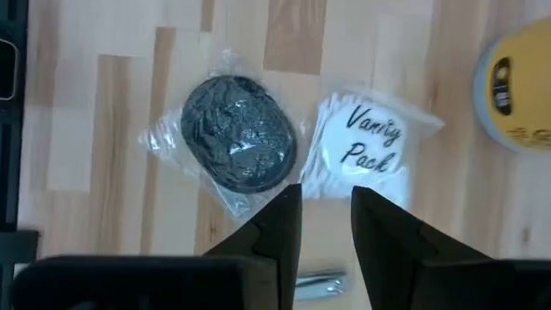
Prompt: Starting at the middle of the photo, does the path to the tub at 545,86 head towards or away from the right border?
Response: towards

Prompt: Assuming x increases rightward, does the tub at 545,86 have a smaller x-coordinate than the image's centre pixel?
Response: no

